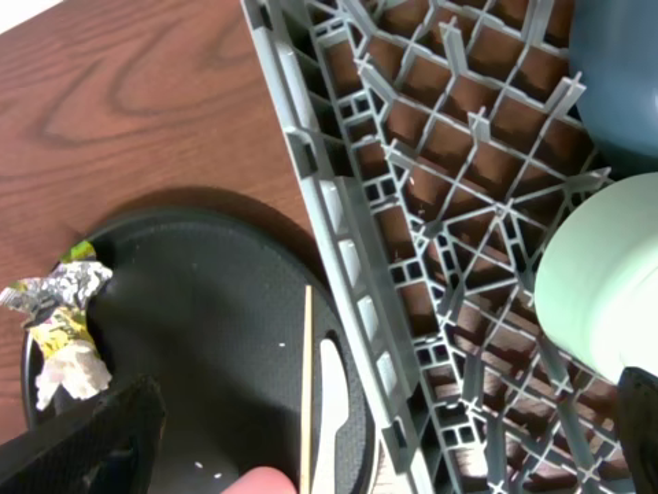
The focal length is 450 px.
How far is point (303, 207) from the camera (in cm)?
37.4
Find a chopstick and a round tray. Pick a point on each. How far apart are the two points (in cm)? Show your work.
Chopstick: at (307, 297), depth ≈ 37.2 cm
Round tray: at (195, 313), depth ≈ 40.3 cm
Offset across the image ≈ 11.0 cm
Depth offset = 40.3 − 37.2 = 3.1 cm
Total distance = √(offset across the image² + depth offset²) = √(11.0² + 3.1²) = 11.4 cm
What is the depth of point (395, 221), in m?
0.35
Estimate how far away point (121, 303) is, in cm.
41.9
